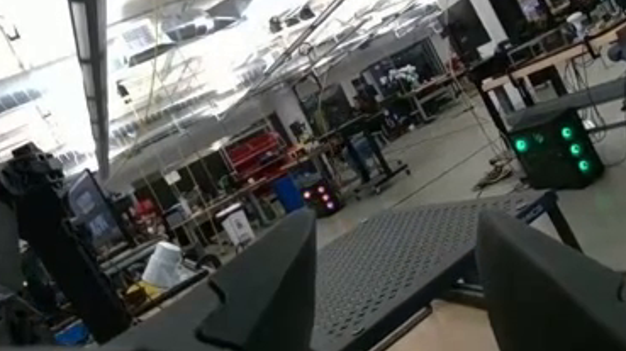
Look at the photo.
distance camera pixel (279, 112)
About 4985 mm.
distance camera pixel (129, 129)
About 4952 mm.
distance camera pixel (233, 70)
About 4930 mm.
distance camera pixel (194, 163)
About 4937 mm.
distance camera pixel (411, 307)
About 386 mm.
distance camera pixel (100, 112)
About 4699 mm.
